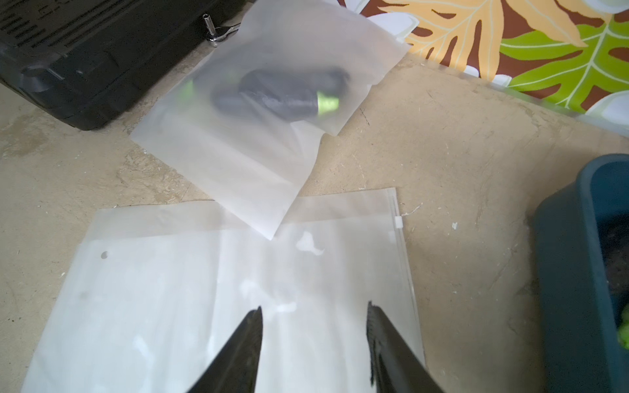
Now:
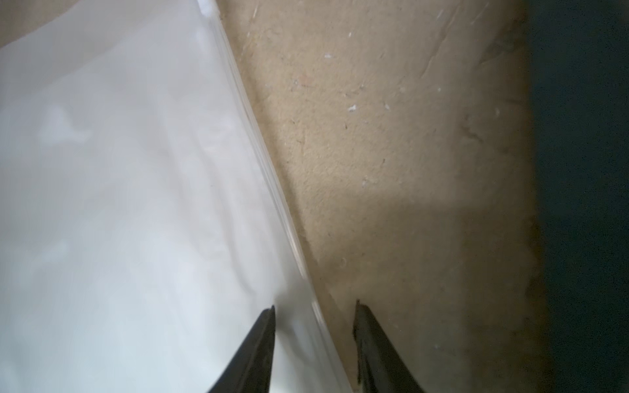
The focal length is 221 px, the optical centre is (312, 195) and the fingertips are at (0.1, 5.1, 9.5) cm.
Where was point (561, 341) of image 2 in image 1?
out of view
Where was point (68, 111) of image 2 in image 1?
[314, 237]
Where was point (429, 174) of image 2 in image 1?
[490, 341]
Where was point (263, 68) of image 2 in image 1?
[414, 256]
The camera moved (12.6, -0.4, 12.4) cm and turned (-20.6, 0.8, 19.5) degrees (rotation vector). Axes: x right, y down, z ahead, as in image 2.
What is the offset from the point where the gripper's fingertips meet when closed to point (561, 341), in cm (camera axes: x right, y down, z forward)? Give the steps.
In image 1: out of view, so can't triangulate
Estimated depth ≈ 8.1 cm
Right of the camera ≈ 9.1 cm
Down from the camera ≈ 5.0 cm
From the fingertips = (right, down, depth) - fingertips = (9.1, 5.0, 8.1) - (0.1, 5.1, 9.5) = (9.0, -0.1, -1.4) cm
Between the fingers? no
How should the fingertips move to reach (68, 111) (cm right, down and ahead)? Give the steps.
In image 1: (314, 237)
Lens distortion: small
Without the rotation = (314, 237) rotated by (20.6, -0.8, -19.5) degrees = (311, 156)
Parallax in x = 311 - 68 = 243 px
Pixels from centre = 311 - 312 = -1 px
Depth = (focal length × move right - pixels from centre × move ahead) / parallax = (221 × 12.6 - (-1) × 12.4) / 243 = (2784.6 - (-12.4)) / 243 = 2797 / 243 = 11.5 cm
Right of the camera ≈ -12.8 cm
Down from the camera ≈ -4.1 cm
From the fingertips = (right, down, depth) - fingertips = (-12.8, -4.1, 11.5) - (0.1, 5.1, 9.5) = (-12.9, -9.2, 2.0) cm
Between the fingers? no
